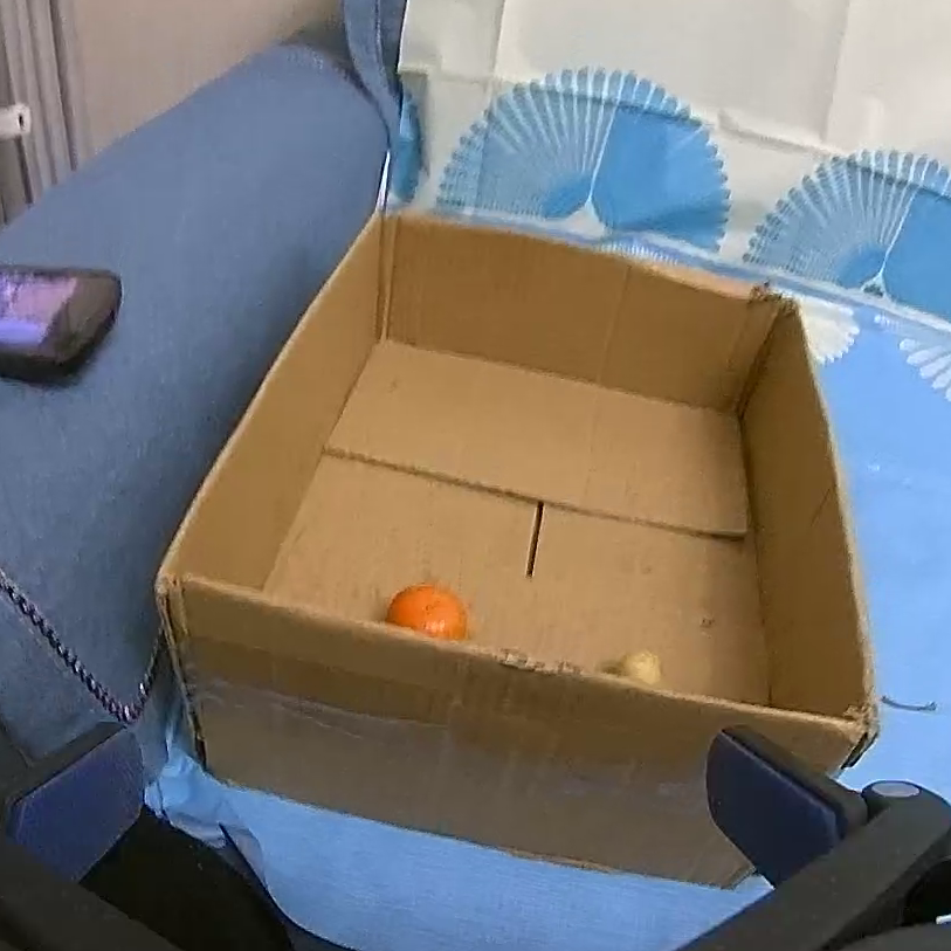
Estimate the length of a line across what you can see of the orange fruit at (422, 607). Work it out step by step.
Physical span ≈ 3.6 cm
Opposite edges: (393, 598), (467, 621)
Span in the image = √((467 - 393)² + (621 - 598)²) = 77 px
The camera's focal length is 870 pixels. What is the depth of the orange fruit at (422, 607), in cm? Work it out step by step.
Distance = focal length × physical span / span in the image = 870 × 3.6 / 77 = 40.7 cm
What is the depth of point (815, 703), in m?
0.347
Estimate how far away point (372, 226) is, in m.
0.529
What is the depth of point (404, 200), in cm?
77.8
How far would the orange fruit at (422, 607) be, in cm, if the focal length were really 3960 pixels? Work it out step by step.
Distance = focal length × physical span / span in the image = 3960 × 3.6 / 77 = 185.1 cm
